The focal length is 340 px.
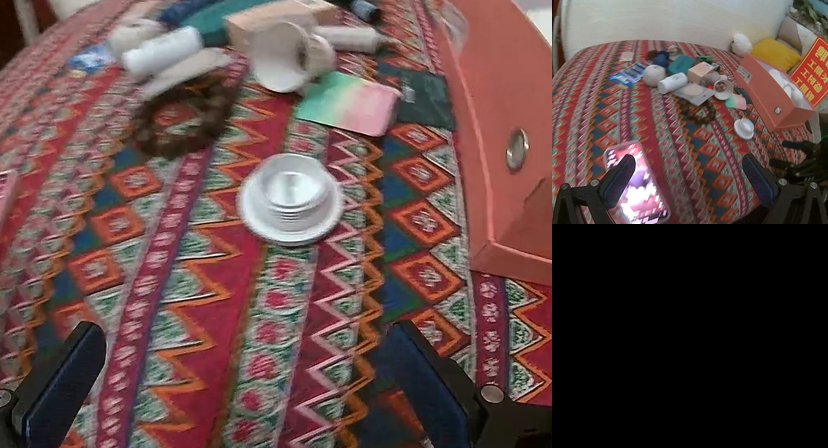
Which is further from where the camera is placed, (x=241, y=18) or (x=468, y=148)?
(x=241, y=18)

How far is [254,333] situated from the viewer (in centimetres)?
19.0

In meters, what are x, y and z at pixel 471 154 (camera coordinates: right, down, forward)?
(0.154, -0.054, 0.233)

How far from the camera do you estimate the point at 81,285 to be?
0.213m

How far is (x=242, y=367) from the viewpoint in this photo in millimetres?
180

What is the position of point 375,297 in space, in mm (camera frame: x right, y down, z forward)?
(60, 44, 195)

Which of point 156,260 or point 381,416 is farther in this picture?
point 156,260

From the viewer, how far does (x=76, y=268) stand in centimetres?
22.1

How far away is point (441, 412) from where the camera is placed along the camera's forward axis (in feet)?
0.235

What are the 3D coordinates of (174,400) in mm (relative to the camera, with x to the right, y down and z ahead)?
(-57, 101, 171)

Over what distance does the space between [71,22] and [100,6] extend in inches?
3.08

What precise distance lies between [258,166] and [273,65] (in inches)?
3.90

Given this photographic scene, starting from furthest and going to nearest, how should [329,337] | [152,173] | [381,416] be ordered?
[152,173], [329,337], [381,416]

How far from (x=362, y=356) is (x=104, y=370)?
0.156 metres

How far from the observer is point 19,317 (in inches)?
7.95

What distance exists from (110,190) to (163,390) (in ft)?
0.551

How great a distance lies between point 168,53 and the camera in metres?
0.307

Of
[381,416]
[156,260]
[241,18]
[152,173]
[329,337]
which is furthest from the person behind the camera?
[241,18]

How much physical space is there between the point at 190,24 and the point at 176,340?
0.365 m

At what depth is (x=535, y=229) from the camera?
14.5 cm

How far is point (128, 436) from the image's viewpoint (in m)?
0.159

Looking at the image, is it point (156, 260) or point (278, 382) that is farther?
point (156, 260)

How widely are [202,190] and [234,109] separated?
0.095m
